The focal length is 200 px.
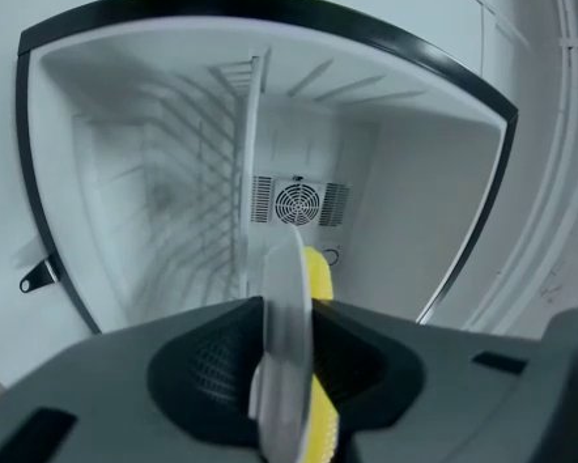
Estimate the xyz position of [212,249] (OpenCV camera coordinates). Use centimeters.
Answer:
(-15.1, 3.7, 38.0)

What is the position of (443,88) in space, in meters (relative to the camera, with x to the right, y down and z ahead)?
(0.114, -0.099, 0.097)

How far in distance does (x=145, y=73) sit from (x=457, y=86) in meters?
0.275

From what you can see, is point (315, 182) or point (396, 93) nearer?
point (396, 93)

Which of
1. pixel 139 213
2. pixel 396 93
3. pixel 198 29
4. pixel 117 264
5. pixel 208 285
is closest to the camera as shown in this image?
pixel 198 29

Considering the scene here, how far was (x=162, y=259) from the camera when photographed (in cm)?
34.9

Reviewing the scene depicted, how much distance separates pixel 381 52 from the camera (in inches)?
3.26

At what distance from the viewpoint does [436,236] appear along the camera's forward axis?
21.5cm

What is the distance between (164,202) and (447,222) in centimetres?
42.7

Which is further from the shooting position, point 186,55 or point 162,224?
point 162,224

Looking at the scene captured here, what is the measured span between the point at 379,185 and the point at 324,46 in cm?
27.5

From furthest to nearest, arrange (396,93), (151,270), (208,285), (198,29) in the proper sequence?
(208,285), (151,270), (396,93), (198,29)

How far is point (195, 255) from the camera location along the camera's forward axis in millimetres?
382

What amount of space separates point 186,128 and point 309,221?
0.269m

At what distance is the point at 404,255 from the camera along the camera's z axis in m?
0.268

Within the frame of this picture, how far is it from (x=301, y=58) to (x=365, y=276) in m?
0.356

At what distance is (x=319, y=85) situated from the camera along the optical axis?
157 mm

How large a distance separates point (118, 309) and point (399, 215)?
419 millimetres

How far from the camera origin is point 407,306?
0.260m

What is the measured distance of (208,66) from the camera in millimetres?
121

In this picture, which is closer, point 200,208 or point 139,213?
point 139,213

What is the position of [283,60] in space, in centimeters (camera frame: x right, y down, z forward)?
(-0.4, -11.9, 10.7)

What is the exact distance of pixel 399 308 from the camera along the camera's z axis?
0.274 meters
